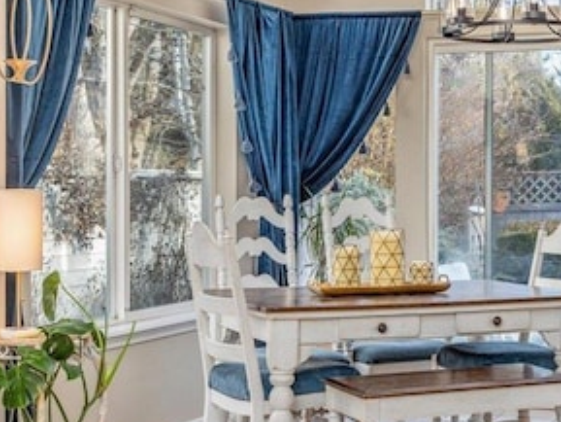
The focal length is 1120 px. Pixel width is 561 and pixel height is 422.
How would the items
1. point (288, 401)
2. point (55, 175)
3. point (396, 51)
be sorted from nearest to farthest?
point (288, 401) → point (55, 175) → point (396, 51)

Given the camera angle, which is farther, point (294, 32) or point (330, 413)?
point (294, 32)

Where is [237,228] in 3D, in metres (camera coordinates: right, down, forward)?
(-0.23, 0.10, 6.18)

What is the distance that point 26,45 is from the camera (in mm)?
4149

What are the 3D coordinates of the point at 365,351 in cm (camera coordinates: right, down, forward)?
(39, 65, 519)

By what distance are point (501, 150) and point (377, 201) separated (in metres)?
0.78

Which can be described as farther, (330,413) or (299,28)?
(299,28)

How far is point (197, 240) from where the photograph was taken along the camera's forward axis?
4528 mm

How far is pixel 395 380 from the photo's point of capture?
13.7ft

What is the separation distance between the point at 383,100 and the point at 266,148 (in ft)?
2.45

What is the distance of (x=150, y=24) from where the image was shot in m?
5.60

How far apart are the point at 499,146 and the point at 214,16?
1764mm

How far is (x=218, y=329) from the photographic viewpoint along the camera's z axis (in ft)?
17.7

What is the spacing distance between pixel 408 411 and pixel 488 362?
105cm

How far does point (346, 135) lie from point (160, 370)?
1742 millimetres

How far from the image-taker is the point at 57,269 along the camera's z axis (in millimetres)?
5014

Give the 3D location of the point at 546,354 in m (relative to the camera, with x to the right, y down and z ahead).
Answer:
(1.17, 0.64, 4.88)

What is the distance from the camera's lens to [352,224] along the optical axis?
6.47 m

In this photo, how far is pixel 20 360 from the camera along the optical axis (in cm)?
369

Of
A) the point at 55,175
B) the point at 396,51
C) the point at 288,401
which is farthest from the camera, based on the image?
the point at 396,51

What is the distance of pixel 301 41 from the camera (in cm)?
653

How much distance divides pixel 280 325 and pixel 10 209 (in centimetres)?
105

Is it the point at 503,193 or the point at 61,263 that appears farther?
the point at 503,193
